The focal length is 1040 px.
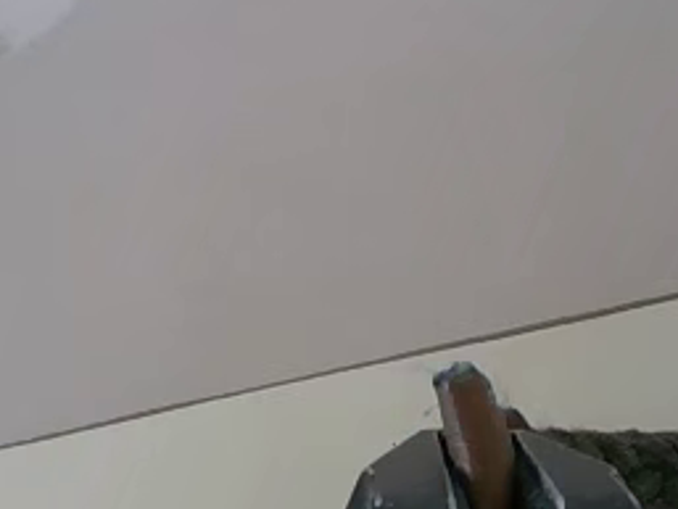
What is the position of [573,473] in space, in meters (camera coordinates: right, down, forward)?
(0.019, 0.017, 0.081)

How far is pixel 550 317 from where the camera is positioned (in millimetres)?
191

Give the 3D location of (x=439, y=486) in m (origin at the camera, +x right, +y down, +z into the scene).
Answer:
(0.008, 0.018, 0.079)

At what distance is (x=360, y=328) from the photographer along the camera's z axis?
20.9 centimetres

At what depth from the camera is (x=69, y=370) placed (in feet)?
0.776

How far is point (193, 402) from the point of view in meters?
0.213

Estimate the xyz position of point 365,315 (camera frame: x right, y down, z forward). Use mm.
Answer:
(5, 13, 212)

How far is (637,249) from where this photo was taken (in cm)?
19.6

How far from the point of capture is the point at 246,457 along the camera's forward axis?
0.640 feet

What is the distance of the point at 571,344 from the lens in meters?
0.185

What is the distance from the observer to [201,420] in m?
0.208

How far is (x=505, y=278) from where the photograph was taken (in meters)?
0.204
